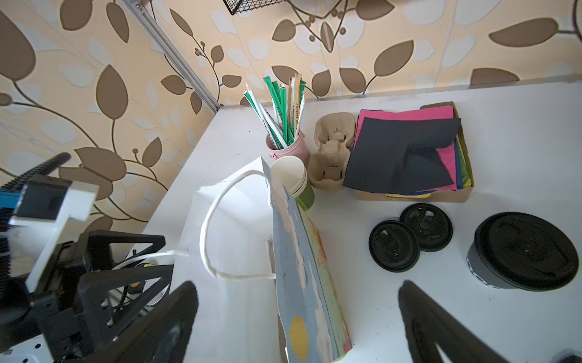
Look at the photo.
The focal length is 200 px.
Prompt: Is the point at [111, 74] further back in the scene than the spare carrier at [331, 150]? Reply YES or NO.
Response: YES

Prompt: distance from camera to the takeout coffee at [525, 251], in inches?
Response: 9.5 in from the camera.

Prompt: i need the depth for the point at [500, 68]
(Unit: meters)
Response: I'd say 0.495 m.

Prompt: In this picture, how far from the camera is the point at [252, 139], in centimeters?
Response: Around 72.8 cm.

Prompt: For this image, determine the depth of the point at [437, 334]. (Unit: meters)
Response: 0.069 m from the camera.

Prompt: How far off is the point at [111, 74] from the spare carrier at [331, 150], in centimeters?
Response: 72.3 cm

